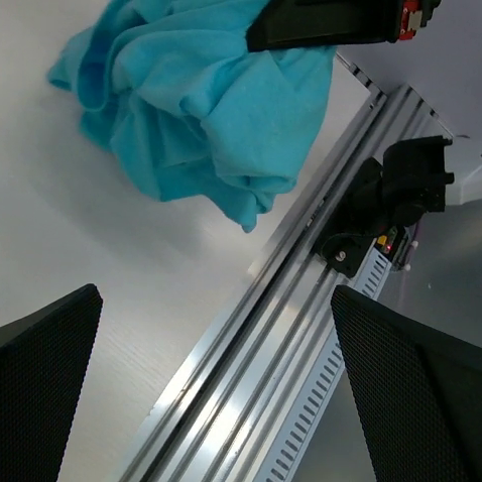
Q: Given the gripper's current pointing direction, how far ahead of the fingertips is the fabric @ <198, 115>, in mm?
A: 115mm
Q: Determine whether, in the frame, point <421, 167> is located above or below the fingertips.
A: above
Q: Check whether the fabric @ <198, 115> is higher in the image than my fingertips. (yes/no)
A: yes
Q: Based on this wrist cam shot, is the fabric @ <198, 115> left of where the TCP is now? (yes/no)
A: yes
